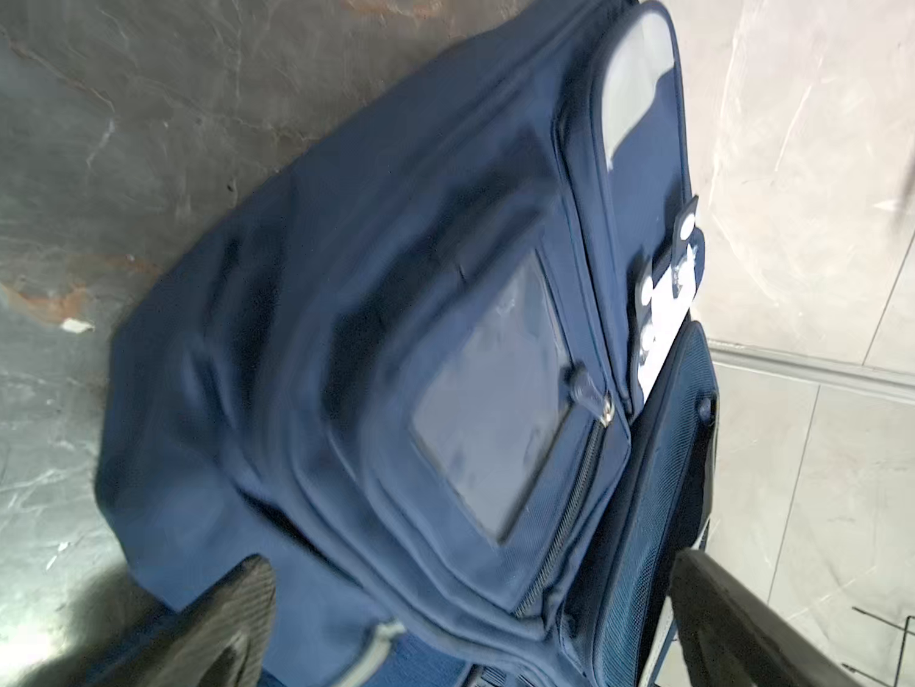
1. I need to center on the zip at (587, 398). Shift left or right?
Right, that's it.
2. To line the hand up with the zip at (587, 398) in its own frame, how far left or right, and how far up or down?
Move 6.1 cm to the right and 2.8 cm down.
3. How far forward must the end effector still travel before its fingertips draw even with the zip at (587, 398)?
Roughly 11.8 cm.
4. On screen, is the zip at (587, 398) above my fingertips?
Yes.
